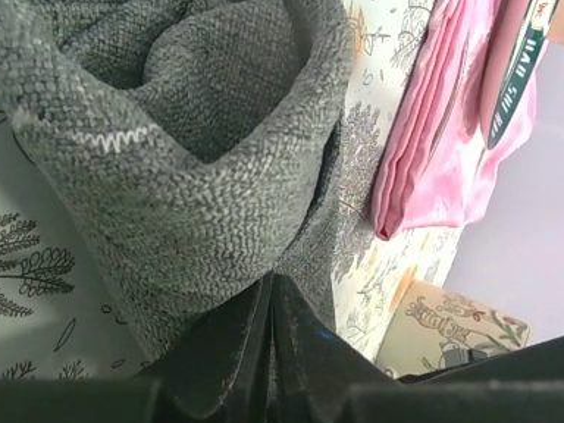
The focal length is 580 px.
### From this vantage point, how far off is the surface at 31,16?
3.1 inches from the camera.

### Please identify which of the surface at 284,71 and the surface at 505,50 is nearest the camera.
The surface at 284,71, by the look of it.

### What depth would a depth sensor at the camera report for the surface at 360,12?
I'd say 7.7 inches.

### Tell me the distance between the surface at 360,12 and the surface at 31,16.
Around 5.5 inches, point to point.

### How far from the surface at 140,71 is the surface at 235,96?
Around 0.7 inches.

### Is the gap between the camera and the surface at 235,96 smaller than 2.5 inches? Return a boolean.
false

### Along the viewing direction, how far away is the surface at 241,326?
I'd say 4.0 inches.

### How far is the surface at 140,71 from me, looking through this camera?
It's about 4.1 inches away.

